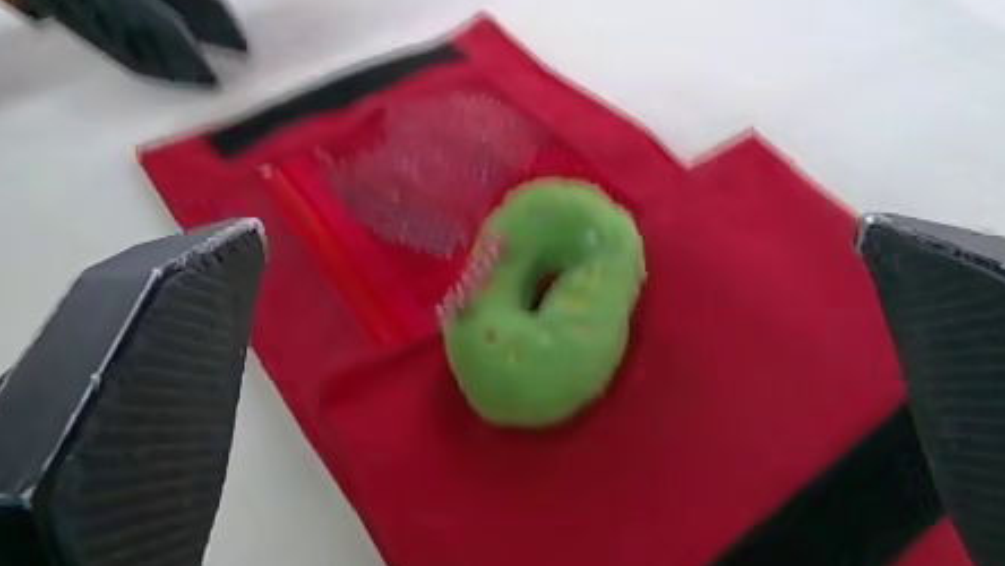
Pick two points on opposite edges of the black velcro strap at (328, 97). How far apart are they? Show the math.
True size: about 12.1 cm
Edges: (215, 146), (452, 45)
Apparent size = sqrt((452 - 215)^2 + (146 - 45)^2) = 258 px
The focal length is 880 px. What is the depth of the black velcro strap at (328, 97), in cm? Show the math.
Distance from the camera = focal length * true size / apparent size = 880 * 12.1 / 258 = 41.3 cm
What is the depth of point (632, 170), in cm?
34.7
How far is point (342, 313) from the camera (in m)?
0.304
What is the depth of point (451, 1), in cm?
45.2
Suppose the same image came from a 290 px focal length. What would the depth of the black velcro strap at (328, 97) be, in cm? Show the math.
Distance from the camera = focal length * true size / apparent size = 290 * 12.1 / 258 = 13.6 cm
